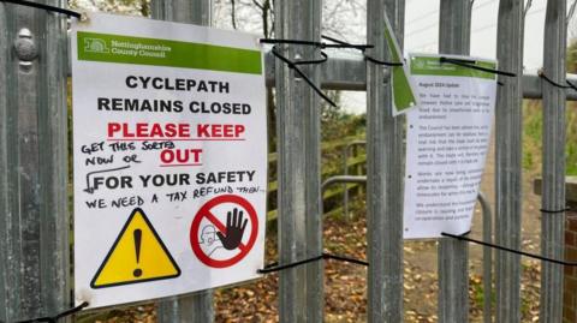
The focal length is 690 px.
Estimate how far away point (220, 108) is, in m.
1.065
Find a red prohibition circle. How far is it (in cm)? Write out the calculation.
Position in the image: (206, 214)
Edge pixels: (202, 262), (243, 198)
Span in pixels = √((243 - 202)² + (262 - 198)²) = 76 px
Physical span ≈ 11.6 cm
Depth = focal length × physical span / span in pixels = 690 × 11.6 / 76 = 105.3 cm
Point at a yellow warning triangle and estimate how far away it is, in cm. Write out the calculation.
Position in the image: (136, 256)
Edge pixels: (93, 287), (160, 239)
Span in pixels = √((160 - 93)² + (287 - 239)²) = 82 px
Physical span ≈ 12.2 cm
Depth = focal length × physical span / span in pixels = 690 × 12.2 / 82 = 102.7 cm
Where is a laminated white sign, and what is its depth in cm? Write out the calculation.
Position in the image: (166, 159)
Edge pixels: (164, 295), (166, 22)
Span in pixels = √((166 - 164)² + (295 - 22)²) = 273 px
Physical span ≈ 40.7 cm
Depth = focal length × physical span / span in pixels = 690 × 40.7 / 273 = 102.9 cm
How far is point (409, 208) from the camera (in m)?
1.289
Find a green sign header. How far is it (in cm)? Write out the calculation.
Position in the image: (167, 53)
Edge pixels: (78, 43), (261, 63)
Span in pixels = √((261 - 78)² + (63 - 43)²) = 184 px
Physical span ≈ 27.1 cm
Depth = focal length × physical span / span in pixels = 690 × 27.1 / 184 = 101.6 cm
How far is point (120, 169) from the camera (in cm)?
99.9
